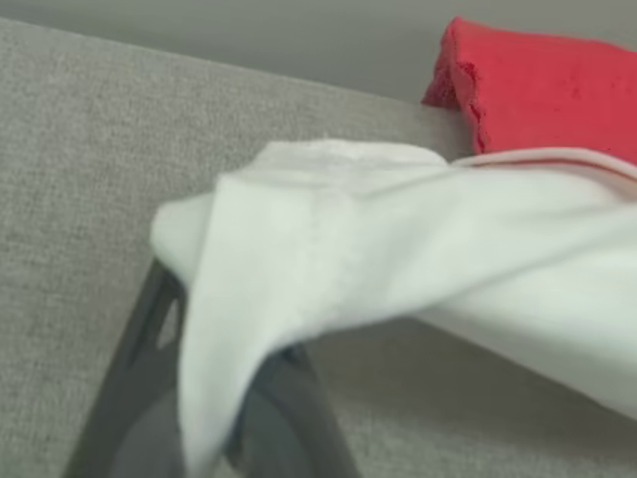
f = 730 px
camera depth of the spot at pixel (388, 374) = 19 centimetres
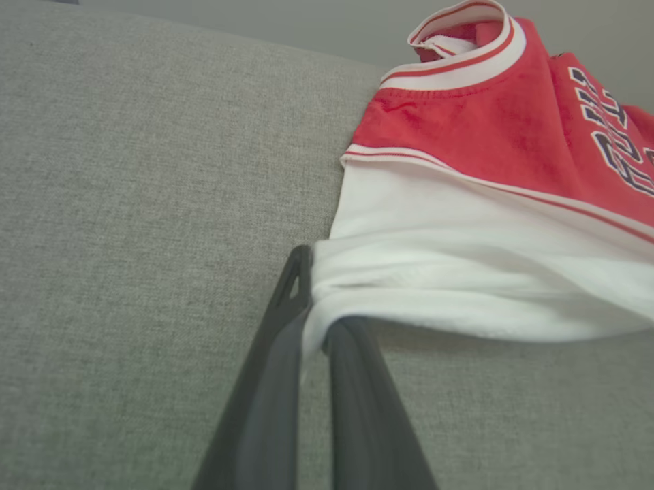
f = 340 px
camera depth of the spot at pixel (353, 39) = 44 centimetres
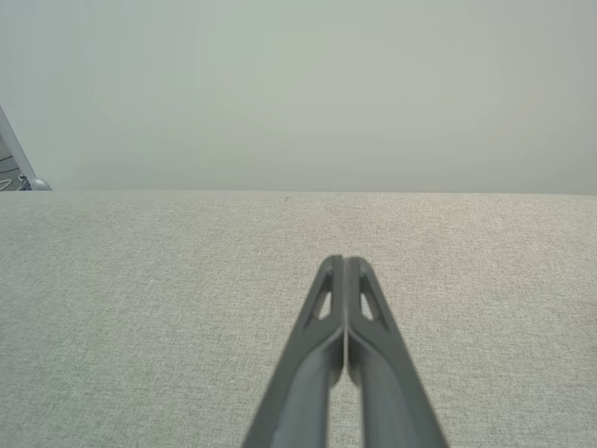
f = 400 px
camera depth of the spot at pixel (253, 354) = 29 centimetres
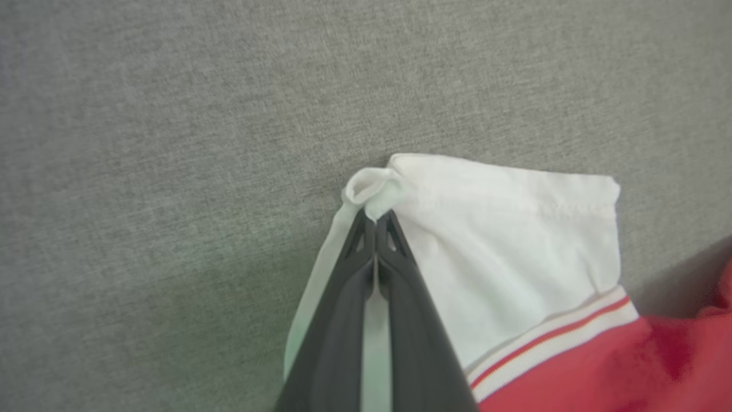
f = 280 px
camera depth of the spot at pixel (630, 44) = 12 centimetres
